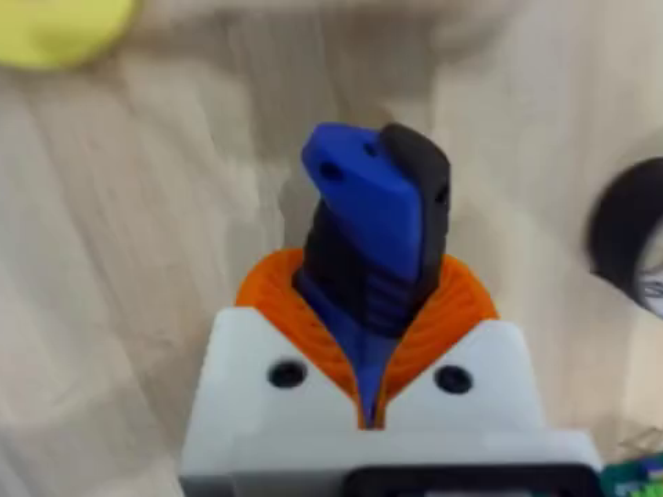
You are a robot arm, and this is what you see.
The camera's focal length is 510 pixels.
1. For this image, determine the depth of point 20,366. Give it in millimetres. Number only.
282
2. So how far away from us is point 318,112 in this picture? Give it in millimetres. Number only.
249
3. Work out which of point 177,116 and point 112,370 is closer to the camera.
point 177,116
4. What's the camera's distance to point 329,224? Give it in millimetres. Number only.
165
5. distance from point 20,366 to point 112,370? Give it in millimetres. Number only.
47
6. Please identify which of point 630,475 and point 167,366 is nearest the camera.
point 167,366
